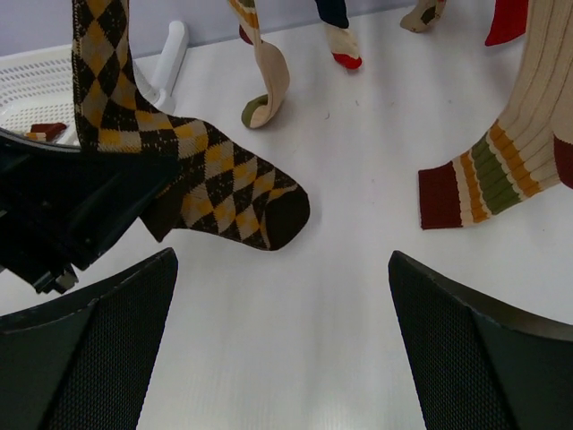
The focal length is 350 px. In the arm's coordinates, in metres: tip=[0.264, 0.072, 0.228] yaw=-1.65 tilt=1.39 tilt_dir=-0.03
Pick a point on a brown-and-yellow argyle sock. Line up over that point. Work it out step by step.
Brown-and-yellow argyle sock: at (224, 192)
Spot straight below the gripper: (345, 341)
Gap right in the image ≈ -0.071 m
Gap up in the image ≈ 0.093 m
Image right, in the arm's axes = (cos(yaw), sin(yaw)) = (cos(-1.65), sin(-1.65)) = (-0.079, -0.997)
Image up, in the arm's axes = (-sin(yaw), cos(yaw)) = (0.997, -0.079)
Move = gap right · image right + gap up · image up = -0.071 · (-0.079, -0.997) + 0.093 · (0.997, -0.079) = (0.098, 0.063) m
New position = tip + move = (0.264, 0.072) + (0.098, 0.063) = (0.362, 0.135) m
Length of the move = √(0.098² + 0.063²) = 0.117 m
Already lined up (within 0.02 m)? 0.117 ≥ 0.02, so no
